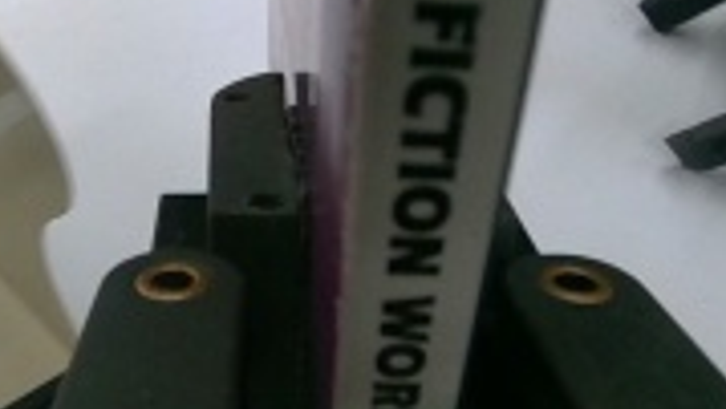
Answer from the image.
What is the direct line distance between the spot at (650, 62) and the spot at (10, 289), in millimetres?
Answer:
My estimate is 336 mm.
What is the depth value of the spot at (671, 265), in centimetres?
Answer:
Maybe 39.7 cm.
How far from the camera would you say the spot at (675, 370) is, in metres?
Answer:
Its depth is about 0.070 m.
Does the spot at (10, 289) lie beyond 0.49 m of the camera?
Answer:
no
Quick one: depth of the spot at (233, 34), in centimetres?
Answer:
45.3 cm.
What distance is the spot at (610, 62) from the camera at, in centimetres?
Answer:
It's 47.0 cm away.
